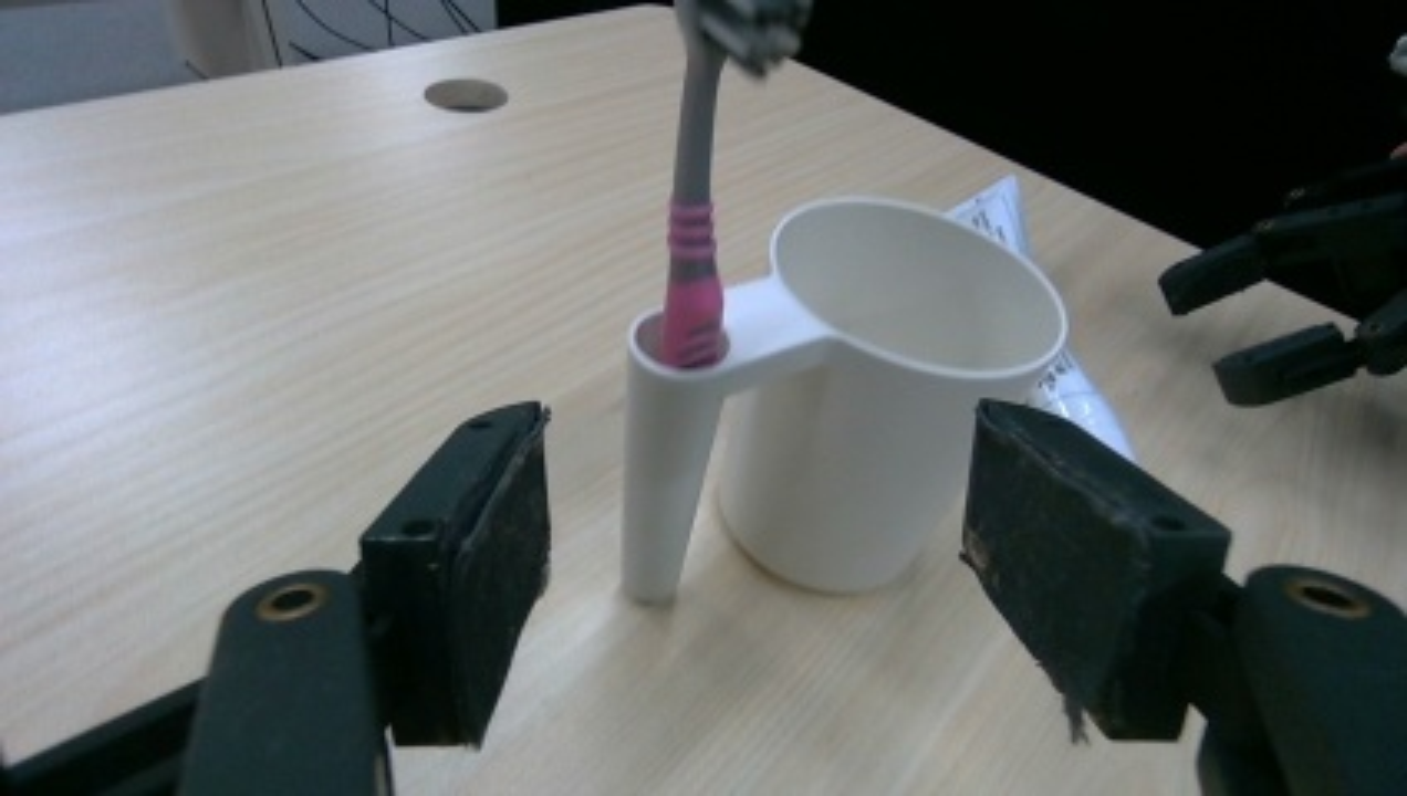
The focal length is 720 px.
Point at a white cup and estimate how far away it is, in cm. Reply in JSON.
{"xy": [897, 323], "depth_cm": 22.9}
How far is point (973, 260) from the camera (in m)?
0.207
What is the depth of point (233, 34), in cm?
151.3
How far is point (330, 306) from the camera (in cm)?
28.6
